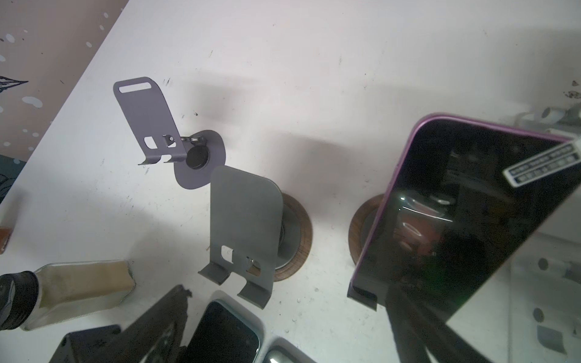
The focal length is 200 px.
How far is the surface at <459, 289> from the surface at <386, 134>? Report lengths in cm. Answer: 15.9 cm
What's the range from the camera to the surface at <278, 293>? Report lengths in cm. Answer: 22.3 cm
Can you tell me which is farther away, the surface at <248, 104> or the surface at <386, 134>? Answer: the surface at <248, 104>
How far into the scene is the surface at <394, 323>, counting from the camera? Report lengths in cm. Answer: 8.8 cm
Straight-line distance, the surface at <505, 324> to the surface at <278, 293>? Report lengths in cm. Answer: 20.0 cm
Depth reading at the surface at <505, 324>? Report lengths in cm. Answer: 17.6 cm
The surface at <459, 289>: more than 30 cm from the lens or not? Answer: no
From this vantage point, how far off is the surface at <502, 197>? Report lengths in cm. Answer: 10.4 cm
